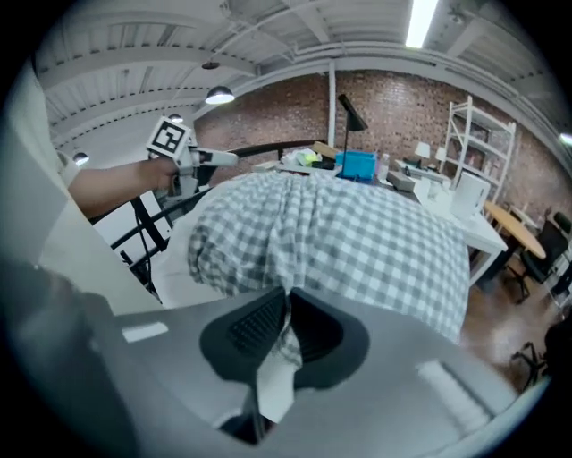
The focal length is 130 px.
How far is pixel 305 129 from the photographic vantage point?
2.577 meters

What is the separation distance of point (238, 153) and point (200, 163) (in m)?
0.865

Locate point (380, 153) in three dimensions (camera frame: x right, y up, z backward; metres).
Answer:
(1.719, 1.289, -2.052)

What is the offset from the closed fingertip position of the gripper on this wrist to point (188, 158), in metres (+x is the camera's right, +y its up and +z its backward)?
(-0.184, 0.176, -0.104)

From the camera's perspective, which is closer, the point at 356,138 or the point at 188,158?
the point at 188,158

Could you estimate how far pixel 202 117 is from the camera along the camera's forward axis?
3.941 metres

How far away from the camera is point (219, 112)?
11.289ft

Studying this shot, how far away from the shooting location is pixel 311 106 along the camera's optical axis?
2232 mm

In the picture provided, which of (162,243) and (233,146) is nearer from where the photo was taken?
(162,243)

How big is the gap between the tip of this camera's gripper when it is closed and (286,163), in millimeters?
838

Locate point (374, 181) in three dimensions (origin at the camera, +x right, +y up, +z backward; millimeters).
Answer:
(625, 299, -847)

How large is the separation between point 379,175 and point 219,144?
17.199 feet

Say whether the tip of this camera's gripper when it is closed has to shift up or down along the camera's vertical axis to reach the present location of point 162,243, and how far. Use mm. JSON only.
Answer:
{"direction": "down", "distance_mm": 78}

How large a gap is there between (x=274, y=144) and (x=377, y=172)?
1032 mm

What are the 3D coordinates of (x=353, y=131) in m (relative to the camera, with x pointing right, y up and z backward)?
(0.380, 0.531, -0.646)

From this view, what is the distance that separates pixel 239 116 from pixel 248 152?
3411mm

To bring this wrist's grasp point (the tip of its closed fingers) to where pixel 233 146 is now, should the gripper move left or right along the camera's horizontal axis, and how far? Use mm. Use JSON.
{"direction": "left", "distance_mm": 1755}

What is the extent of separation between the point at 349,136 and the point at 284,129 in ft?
4.931

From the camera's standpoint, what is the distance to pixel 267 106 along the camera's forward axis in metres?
2.660

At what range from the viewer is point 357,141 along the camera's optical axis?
7.150 ft

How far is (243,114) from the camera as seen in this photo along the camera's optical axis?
10.174 ft

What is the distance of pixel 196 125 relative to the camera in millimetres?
4369

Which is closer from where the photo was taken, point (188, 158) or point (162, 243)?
point (188, 158)

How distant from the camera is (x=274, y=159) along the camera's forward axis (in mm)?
3399

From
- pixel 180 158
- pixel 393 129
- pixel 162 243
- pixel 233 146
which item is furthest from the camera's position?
pixel 233 146

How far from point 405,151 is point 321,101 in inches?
72.87

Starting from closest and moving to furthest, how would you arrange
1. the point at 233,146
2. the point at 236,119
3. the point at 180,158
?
the point at 180,158 → the point at 236,119 → the point at 233,146
